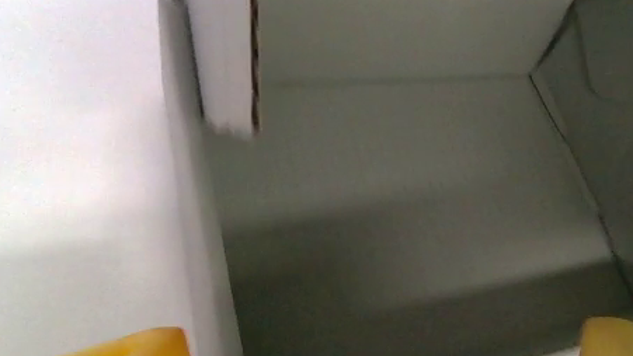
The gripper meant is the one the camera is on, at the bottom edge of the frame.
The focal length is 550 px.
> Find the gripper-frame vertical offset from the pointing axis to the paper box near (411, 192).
2.3 cm down
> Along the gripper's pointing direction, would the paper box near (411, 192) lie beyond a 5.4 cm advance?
yes
